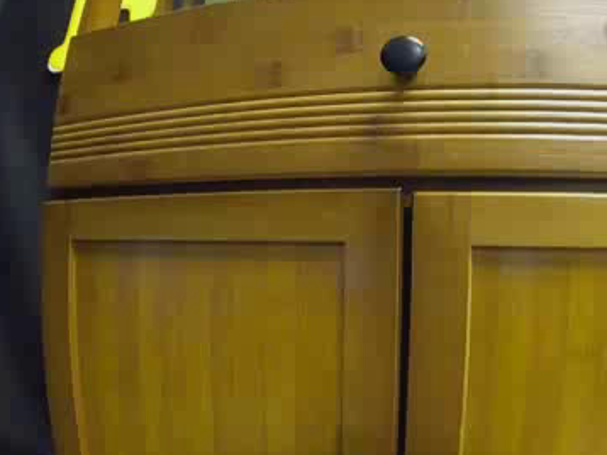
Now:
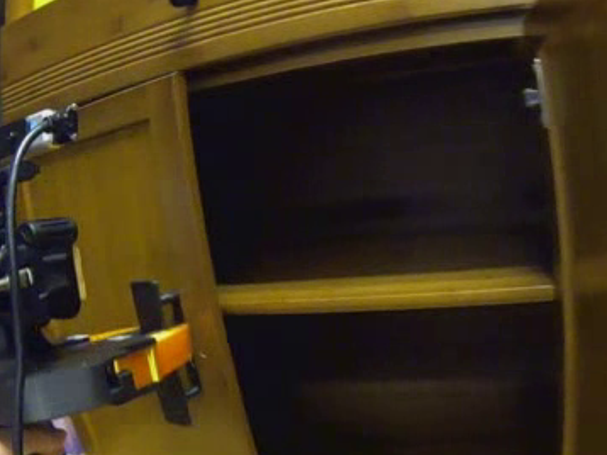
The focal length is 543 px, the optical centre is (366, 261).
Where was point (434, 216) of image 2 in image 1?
hidden
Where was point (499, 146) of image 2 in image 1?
out of view
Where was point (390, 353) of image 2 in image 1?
out of view
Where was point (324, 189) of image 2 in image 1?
hidden
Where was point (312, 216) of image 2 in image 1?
hidden
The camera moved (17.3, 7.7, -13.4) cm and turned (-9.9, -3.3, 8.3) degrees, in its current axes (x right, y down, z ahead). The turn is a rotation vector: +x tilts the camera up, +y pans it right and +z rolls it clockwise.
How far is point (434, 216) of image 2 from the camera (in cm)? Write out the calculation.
Same point in image 1: hidden, so can't triangulate
Depth ≈ 74.8 cm
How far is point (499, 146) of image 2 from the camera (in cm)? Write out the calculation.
Same point in image 1: out of view, so can't triangulate
Depth ≈ 70.6 cm
